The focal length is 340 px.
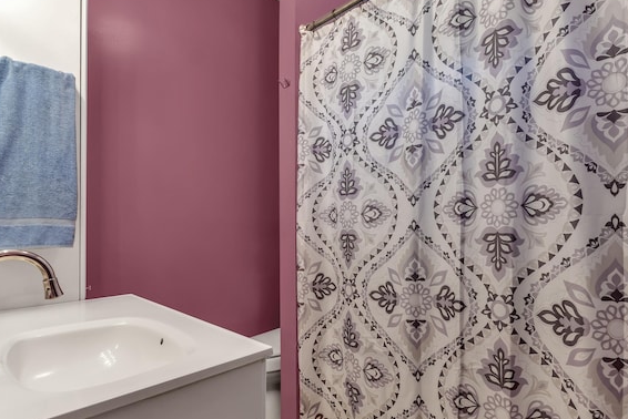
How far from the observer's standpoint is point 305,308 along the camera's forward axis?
1.38 meters

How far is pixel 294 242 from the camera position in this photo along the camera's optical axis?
1486 millimetres

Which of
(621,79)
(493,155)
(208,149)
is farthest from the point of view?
(208,149)

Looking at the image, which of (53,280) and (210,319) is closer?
(53,280)

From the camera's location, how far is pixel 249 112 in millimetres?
1949

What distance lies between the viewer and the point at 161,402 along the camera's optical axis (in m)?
0.63

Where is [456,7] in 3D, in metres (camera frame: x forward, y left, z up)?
(0.98, -0.41, 0.58)

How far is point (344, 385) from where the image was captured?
1252 mm

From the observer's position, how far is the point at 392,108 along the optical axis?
1.14m

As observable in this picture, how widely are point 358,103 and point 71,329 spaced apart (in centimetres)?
114

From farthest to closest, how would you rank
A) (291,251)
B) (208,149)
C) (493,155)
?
(208,149) > (291,251) > (493,155)

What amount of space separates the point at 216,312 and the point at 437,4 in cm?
167

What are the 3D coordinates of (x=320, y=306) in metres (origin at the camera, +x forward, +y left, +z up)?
(1.35, -0.03, -0.39)

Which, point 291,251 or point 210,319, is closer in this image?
point 291,251

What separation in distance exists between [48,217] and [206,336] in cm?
71

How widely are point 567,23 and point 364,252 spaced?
83 centimetres

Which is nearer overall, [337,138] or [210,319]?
[337,138]

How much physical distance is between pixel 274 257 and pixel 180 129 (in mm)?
912

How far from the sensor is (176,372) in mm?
650

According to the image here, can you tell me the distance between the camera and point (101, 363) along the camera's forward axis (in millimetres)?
946

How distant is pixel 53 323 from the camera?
0.97 meters

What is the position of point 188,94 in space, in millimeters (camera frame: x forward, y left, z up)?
(1683, 612, 559)

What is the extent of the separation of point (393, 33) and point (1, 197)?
1.32 metres
